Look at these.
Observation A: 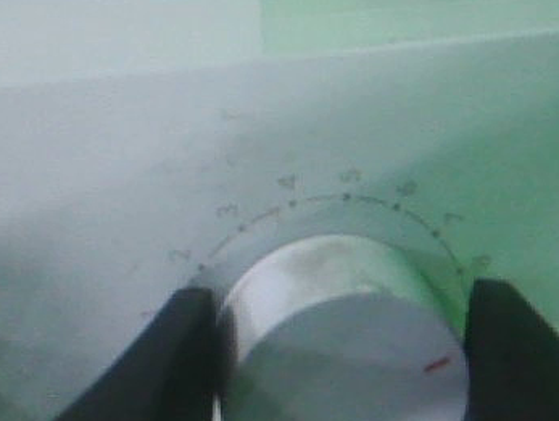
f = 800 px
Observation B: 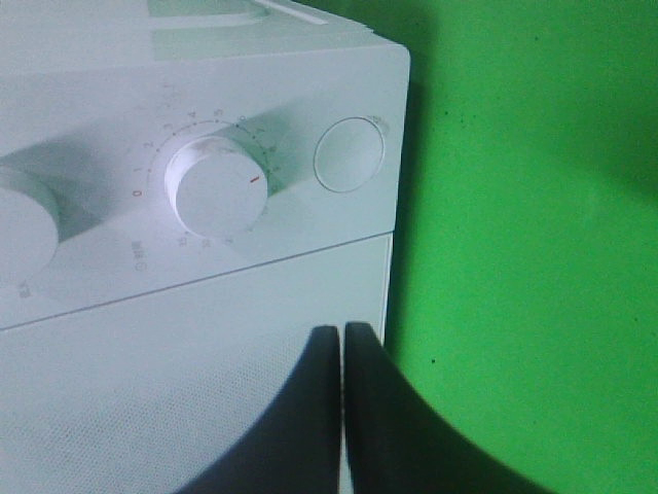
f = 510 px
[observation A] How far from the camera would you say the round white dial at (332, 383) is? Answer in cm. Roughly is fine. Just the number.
11
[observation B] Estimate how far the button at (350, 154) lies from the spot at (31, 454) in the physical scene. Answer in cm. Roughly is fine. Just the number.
20
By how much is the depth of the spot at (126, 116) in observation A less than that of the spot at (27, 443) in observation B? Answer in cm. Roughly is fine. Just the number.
12
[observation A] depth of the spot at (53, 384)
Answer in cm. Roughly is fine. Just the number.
13
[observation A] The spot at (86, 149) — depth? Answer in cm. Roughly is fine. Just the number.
11
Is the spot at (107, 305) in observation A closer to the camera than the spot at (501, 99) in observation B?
yes
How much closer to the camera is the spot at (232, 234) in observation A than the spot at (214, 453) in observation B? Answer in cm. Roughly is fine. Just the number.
17
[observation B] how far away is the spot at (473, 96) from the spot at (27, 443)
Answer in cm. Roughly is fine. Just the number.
25
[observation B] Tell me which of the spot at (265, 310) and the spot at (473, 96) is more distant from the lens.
spot at (265, 310)
